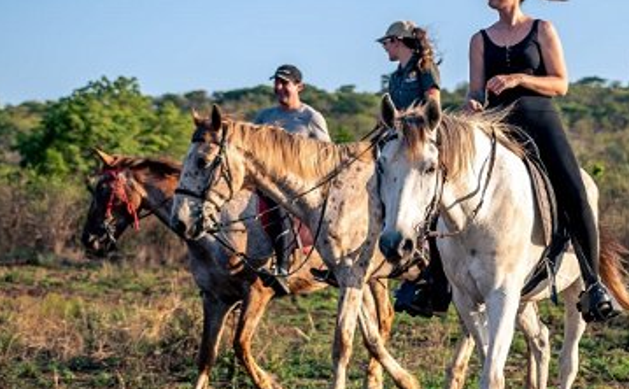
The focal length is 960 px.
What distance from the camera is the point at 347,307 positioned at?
7.84 meters

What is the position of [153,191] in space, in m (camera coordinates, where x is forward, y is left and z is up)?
(9.66, 1.60, 0.02)

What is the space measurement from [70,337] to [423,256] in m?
6.01

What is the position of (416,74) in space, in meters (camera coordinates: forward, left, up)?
(8.53, -0.90, 1.06)

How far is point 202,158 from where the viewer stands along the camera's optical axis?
7.83 meters

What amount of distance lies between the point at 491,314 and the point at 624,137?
4435 centimetres

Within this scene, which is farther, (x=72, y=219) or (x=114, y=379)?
(x=72, y=219)

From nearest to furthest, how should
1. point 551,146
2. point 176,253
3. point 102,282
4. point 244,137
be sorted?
1. point 551,146
2. point 244,137
3. point 102,282
4. point 176,253

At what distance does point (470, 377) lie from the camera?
32.7 feet

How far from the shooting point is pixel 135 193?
9603mm

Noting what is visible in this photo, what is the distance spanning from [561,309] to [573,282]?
791 centimetres

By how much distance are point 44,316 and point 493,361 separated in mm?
8078

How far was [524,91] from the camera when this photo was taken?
22.0ft

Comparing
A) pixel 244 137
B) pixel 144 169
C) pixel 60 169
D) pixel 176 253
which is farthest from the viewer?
pixel 60 169

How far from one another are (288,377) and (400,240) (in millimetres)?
5122

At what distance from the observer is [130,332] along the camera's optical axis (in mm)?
11151

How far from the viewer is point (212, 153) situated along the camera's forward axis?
7.84m

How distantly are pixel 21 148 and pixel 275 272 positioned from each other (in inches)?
811

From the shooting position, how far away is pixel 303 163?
26.6ft

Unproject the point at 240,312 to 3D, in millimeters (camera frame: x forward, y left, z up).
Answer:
(8925, 678, -1094)

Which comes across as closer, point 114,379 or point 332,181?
point 332,181

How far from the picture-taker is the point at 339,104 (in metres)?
57.4

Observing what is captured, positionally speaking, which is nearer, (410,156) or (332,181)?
(410,156)
